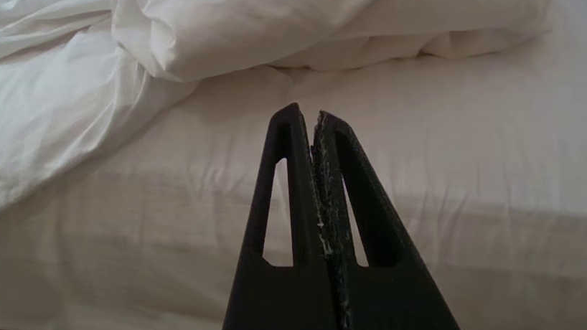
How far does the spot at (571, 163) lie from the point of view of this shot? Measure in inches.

Roughly 15.1 in.

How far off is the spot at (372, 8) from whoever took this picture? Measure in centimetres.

Roughly 32.9 cm from the viewpoint.

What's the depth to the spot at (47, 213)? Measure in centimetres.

Roughly 39.3 cm from the viewpoint.

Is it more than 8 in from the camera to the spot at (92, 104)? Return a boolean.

True

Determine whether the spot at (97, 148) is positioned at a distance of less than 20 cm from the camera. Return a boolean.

False

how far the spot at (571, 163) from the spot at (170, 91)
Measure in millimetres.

Straight line: 329 mm.

